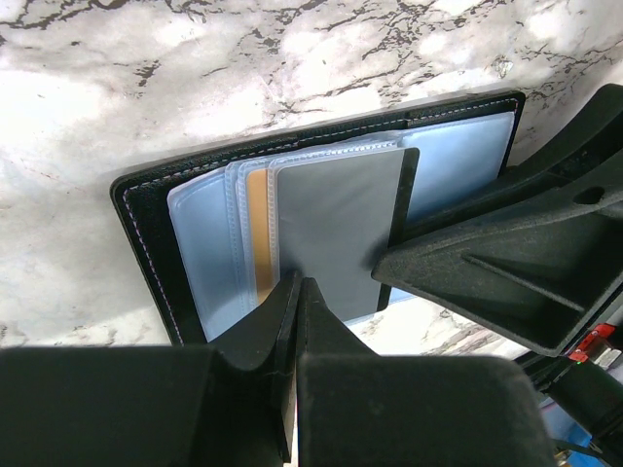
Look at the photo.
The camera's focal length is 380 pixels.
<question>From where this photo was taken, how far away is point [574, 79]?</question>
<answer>Judging by eye, point [574, 79] is 0.174 metres from the camera.</answer>
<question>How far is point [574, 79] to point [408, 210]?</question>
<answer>Point [574, 79] and point [408, 210] sit about 0.102 metres from each other.</answer>
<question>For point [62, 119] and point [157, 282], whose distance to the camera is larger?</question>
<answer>Between point [62, 119] and point [157, 282], the object deeper in the scene is point [157, 282].</answer>
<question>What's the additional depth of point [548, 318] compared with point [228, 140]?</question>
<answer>Relative to point [228, 140], point [548, 318] is further back by 0.039 metres.</answer>
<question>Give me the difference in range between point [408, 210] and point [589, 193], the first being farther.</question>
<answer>In this image, point [408, 210] is behind point [589, 193] by roughly 0.027 metres.</answer>
